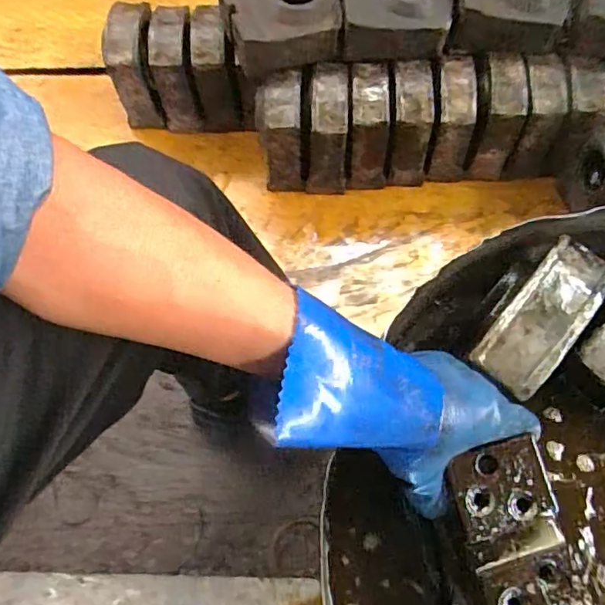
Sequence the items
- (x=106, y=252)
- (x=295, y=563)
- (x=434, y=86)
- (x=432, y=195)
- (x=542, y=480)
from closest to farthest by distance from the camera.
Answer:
(x=106, y=252) < (x=542, y=480) < (x=295, y=563) < (x=434, y=86) < (x=432, y=195)

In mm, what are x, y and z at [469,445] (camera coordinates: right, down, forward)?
(121, 103, 380)

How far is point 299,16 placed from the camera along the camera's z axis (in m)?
0.935

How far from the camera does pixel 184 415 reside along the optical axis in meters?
0.852

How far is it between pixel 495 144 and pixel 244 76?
1.542 ft

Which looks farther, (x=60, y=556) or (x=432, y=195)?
(x=432, y=195)

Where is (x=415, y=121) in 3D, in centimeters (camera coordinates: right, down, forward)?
(19.2, -30.3, 93.4)

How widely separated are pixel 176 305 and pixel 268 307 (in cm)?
5.3

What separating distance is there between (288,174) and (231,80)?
0.637 ft

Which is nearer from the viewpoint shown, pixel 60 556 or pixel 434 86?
pixel 60 556

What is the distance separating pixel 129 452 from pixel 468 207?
2.424 ft

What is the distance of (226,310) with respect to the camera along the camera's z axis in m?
0.319

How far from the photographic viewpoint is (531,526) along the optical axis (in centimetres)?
38.4

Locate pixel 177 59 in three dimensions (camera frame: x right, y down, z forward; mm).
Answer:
(-222, -433, 1026)

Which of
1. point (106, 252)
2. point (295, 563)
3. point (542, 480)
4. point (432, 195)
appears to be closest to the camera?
point (106, 252)

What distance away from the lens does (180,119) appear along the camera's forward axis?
114.0cm

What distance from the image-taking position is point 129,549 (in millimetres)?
756

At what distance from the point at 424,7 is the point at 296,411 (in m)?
0.871

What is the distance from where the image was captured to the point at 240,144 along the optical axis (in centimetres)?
114.7

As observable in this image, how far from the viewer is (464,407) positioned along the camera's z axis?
366 mm

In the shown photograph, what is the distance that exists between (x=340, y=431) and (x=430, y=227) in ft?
2.575

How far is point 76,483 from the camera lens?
2.657ft

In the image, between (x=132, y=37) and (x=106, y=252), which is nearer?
(x=106, y=252)
